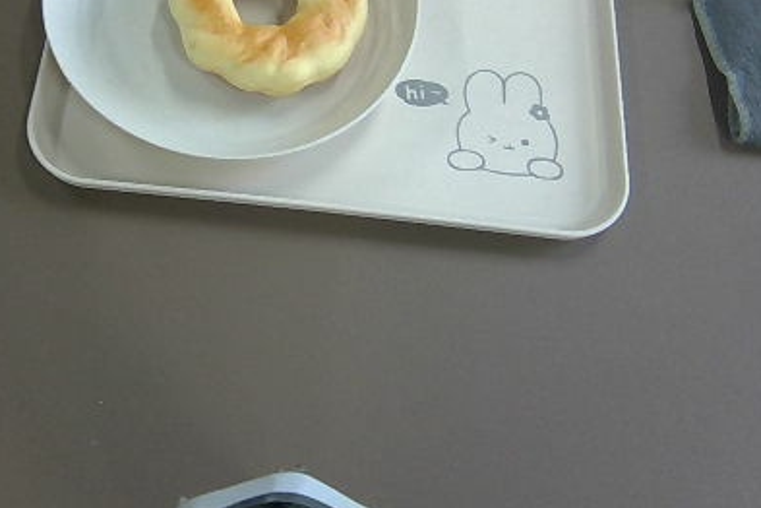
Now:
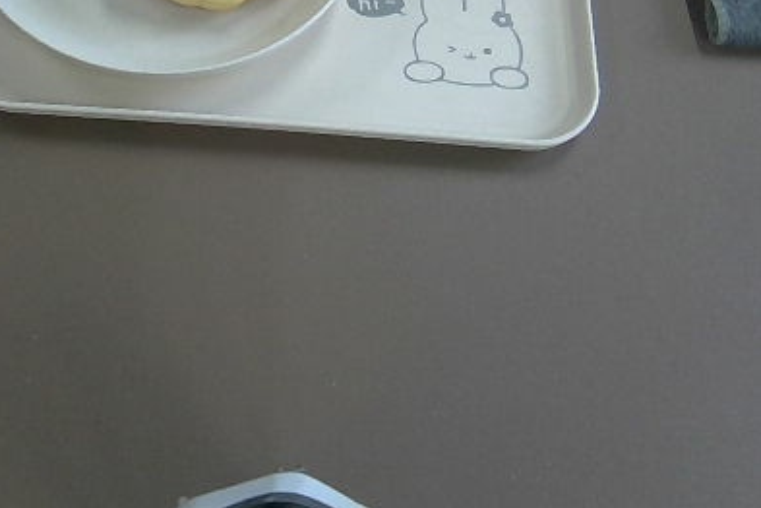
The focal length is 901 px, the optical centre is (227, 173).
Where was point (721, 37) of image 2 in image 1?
[742, 137]
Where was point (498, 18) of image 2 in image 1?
[536, 111]
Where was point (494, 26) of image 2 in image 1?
[532, 118]
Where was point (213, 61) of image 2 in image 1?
[272, 144]
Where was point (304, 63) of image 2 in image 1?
[355, 148]
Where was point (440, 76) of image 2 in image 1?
[481, 165]
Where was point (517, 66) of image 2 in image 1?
[553, 158]
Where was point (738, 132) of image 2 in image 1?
[757, 229]
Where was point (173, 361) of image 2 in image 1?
[230, 428]
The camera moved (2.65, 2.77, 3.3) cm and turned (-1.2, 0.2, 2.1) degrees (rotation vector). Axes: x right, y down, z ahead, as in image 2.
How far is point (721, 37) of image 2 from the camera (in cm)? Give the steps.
Match in image 1: (742, 137)
Lens distortion: small
With the camera's turn undone = (742, 137) rotated by (1.2, -0.2, -2.1) degrees = (736, 99)
Disparity in y = 99 - 37 = 62 px
Pixels from centre = 99 - 173 = -74 px
Depth = (focal length * move down - pixels from centre * move ahead) / disparity = (901 * 2.77 - (-74) * 3.3) / 62 = (2495.77 - (-244.2)) / 62 = 2739.97 / 62 = 44.2 cm
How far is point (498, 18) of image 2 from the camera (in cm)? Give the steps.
Match in image 1: (536, 111)
Lens distortion: small
With the camera's turn undone = (536, 111) rotated by (1.2, -0.2, -2.1) degrees = (530, 81)
Disparity in y = 81 - 18 = 63 px
Pixels from centre = 81 - 173 = -92 px
Depth = (focal length * move down - pixels from centre * move ahead) / disparity = (901 * 2.77 - (-92) * 3.3) / 63 = (2495.77 - (-303.6)) / 63 = 2799.37 / 63 = 44.4 cm
